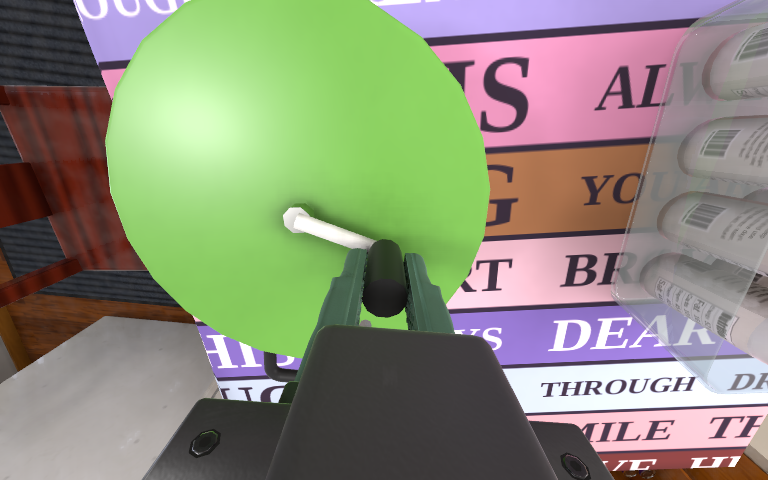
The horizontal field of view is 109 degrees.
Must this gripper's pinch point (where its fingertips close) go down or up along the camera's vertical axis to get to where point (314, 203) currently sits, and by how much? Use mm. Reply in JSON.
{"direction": "up", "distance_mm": 38}

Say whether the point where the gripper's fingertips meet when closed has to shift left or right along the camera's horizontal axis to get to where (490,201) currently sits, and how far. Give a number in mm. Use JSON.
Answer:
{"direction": "right", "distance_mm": 132}

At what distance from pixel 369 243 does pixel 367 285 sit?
0.051m

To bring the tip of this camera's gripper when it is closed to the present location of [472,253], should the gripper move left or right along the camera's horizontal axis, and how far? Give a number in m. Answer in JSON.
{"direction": "right", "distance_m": 0.062}

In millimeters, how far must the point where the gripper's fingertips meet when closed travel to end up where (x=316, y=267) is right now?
59

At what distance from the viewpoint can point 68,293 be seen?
4.099ft

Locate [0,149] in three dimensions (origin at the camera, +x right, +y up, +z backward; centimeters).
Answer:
(-143.4, 33.8, -102.5)

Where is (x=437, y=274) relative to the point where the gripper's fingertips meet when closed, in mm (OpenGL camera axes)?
(39, -11, -33)

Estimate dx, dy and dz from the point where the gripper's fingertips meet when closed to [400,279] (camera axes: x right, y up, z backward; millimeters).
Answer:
(7, -5, 36)

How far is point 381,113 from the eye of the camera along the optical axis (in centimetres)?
16.2

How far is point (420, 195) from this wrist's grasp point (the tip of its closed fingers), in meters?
0.051

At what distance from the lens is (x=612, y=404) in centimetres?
46.7

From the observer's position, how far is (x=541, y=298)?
39.2 centimetres

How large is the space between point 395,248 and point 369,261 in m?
0.020

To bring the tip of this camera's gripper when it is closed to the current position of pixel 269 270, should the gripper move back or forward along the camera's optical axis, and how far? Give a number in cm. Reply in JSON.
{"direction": "forward", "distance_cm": 3.2}

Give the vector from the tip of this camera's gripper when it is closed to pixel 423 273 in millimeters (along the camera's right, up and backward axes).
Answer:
(20, -3, 27)

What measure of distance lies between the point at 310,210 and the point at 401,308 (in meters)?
0.090

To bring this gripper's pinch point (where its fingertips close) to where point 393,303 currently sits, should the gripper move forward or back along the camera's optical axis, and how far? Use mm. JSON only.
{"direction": "back", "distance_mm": 37}

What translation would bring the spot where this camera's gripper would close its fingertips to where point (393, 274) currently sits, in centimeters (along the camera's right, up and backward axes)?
(0.4, -0.2, 3.7)

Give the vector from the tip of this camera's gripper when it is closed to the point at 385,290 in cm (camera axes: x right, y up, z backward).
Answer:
(0.0, -0.9, 3.9)
